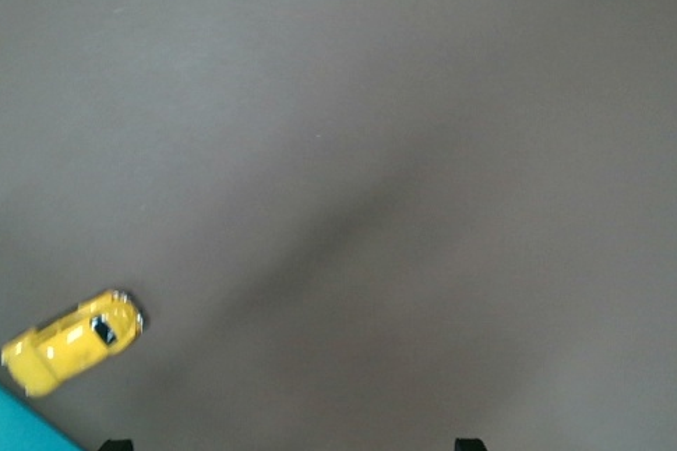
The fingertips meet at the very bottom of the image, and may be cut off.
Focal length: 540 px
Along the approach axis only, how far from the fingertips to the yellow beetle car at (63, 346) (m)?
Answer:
0.239 m
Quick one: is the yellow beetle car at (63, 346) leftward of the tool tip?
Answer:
Yes
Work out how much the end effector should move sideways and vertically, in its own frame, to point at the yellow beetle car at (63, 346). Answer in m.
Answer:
Left: 0.191 m; down: 0.036 m
